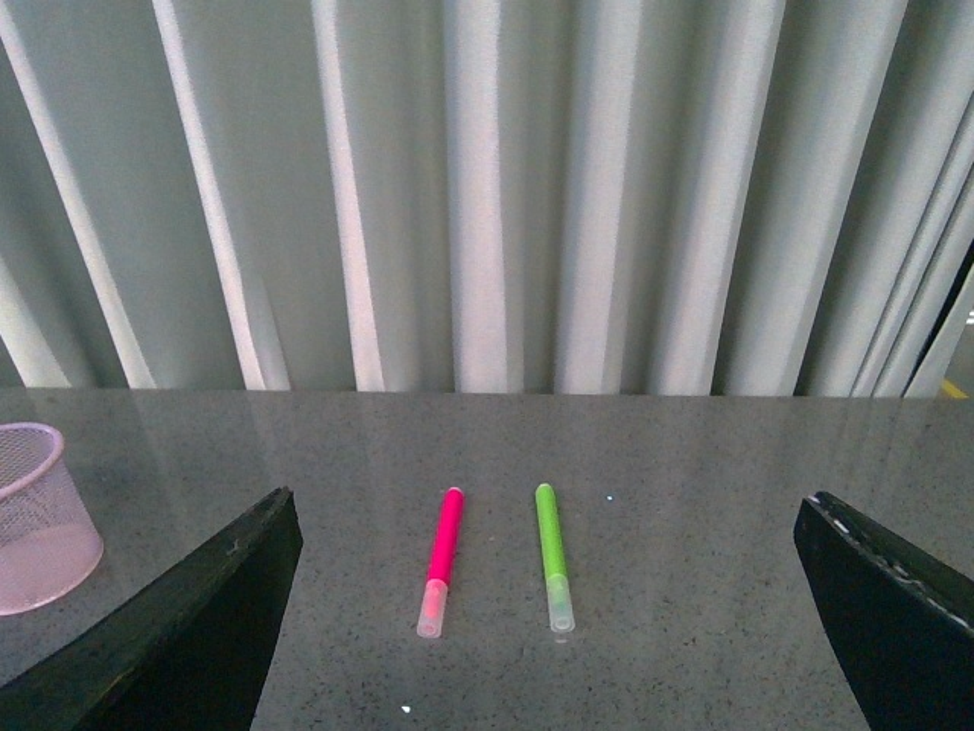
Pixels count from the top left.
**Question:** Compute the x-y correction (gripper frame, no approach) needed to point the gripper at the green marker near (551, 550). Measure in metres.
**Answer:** 0.038 metres right and 0.263 metres down.

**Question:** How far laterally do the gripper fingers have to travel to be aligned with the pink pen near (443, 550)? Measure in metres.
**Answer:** 0.041 metres left.

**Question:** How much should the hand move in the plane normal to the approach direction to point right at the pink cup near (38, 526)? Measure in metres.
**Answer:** 0.298 metres left and 0.209 metres down.

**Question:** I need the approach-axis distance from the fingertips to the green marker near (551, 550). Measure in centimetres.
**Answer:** ~24.2 centimetres.

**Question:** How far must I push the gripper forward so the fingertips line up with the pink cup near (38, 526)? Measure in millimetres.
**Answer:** ~208 millimetres.

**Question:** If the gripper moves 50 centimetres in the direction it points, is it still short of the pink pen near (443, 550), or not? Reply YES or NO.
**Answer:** NO.

